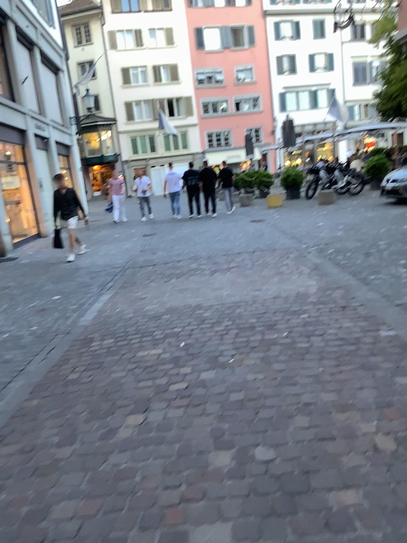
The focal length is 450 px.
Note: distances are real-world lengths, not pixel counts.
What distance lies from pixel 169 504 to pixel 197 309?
8.72 ft

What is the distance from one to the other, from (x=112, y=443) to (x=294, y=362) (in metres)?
1.27

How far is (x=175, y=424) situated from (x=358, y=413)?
0.91m

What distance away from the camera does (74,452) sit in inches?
86.7

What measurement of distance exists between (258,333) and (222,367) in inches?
25.7

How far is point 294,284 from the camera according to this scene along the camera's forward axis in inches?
192

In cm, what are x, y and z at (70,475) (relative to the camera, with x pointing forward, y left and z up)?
(202, 60, -94)

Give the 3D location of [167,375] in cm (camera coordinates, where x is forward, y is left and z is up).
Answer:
(294, 23, -72)

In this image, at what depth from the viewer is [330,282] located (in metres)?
4.86

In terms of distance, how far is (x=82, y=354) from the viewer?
360 centimetres

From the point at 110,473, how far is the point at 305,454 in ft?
2.82

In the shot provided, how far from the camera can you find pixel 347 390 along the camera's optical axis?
96.7 inches

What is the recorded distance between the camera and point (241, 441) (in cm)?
209

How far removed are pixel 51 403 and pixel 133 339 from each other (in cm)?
105

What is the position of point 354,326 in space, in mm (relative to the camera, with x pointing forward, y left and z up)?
(3471, -1170, -472)

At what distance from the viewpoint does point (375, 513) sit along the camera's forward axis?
1575mm

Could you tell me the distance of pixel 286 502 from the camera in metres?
1.67

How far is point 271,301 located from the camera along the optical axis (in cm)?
434
